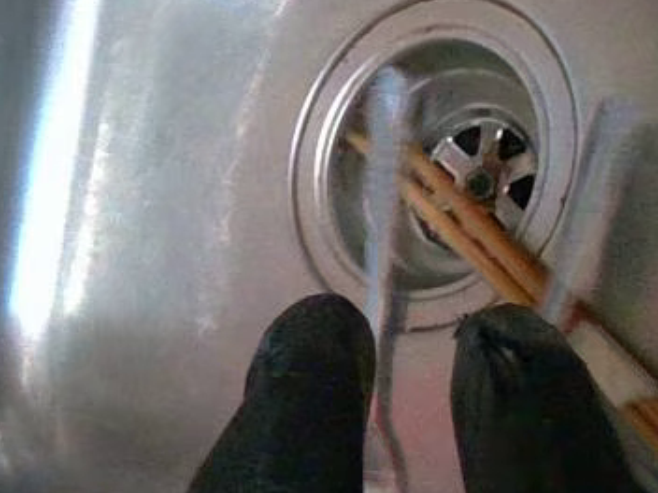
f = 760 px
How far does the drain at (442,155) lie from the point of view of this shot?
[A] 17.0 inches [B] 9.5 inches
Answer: [B]
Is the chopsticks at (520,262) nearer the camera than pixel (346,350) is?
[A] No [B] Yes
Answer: [A]
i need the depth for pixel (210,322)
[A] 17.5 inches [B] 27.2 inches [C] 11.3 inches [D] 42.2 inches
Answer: [C]
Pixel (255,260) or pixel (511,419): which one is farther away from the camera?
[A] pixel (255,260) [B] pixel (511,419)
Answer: [A]
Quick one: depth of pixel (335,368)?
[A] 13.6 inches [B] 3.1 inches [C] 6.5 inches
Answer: [B]
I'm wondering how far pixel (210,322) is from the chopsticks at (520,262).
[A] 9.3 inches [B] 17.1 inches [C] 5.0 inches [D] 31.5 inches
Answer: [C]
